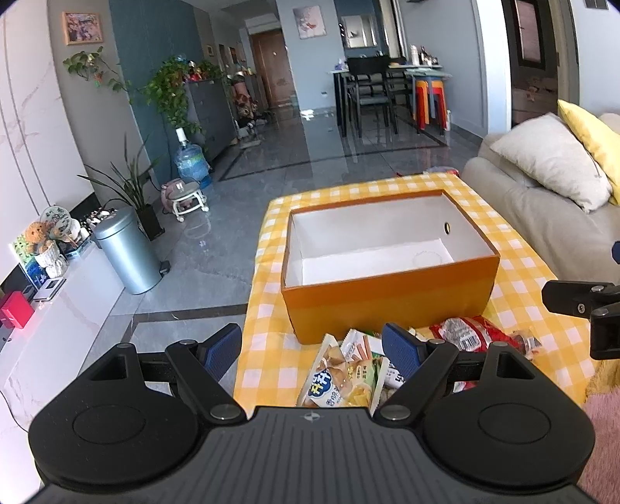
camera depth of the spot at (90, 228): 123 cm
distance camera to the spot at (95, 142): 137 cm
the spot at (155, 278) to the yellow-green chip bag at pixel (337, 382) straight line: 128 cm
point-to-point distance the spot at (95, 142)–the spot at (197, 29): 279 cm
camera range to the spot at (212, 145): 264 cm
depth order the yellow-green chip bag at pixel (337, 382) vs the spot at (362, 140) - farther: the spot at (362, 140)
